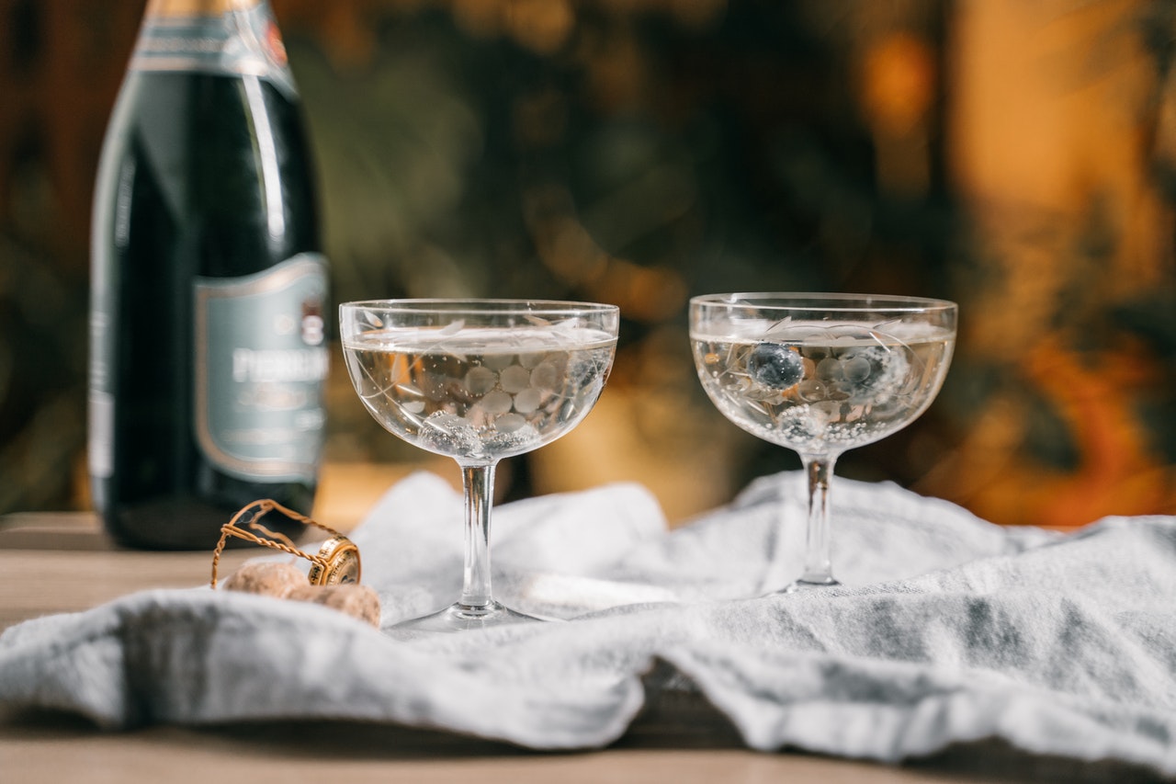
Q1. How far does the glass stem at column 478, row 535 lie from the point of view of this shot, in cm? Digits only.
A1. 60.4

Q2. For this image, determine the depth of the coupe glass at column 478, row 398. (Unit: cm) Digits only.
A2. 57.2

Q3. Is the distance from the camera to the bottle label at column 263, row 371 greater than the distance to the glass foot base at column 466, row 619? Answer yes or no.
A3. Yes.

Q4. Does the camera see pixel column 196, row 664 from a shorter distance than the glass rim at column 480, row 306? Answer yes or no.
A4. Yes.

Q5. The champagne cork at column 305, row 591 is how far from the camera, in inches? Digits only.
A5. 21.4

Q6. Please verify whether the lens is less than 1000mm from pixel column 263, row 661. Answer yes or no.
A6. Yes.

